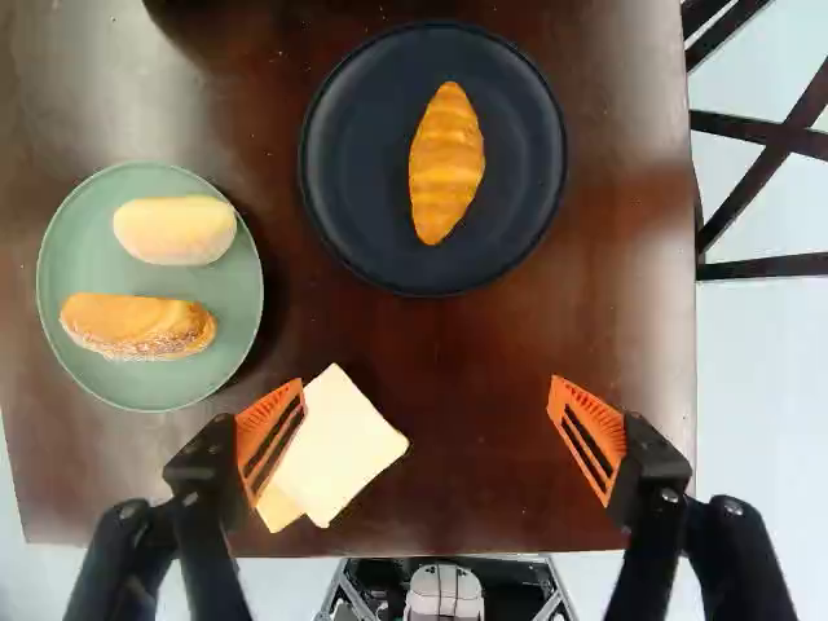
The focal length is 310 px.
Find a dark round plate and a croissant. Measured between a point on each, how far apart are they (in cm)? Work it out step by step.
Dark round plate: pixel (356, 215), depth ≈ 31.0 cm
Croissant: pixel (448, 163), depth ≈ 25.9 cm
Difference in the image plane ≈ 9.3 cm
Depth difference = 31.0 - 25.9 = 5.1 cm
Straight-line distance = √(difference in the image plane² + depth difference²) = √(9.3² + 5.1²) = 10.6 cm
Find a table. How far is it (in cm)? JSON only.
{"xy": [518, 351], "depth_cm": 31.5}
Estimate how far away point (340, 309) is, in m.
0.322
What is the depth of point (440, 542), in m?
0.330
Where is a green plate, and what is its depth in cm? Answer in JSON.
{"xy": [97, 277], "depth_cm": 32.6}
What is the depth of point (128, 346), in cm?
26.9
